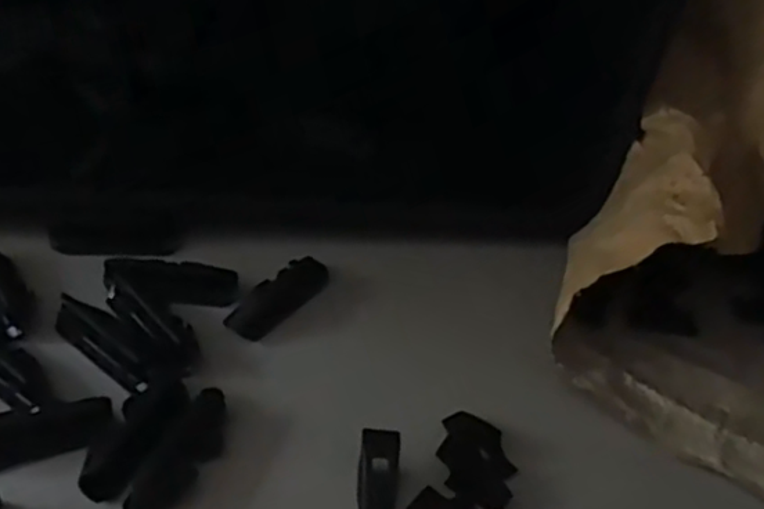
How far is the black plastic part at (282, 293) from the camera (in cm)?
47.0
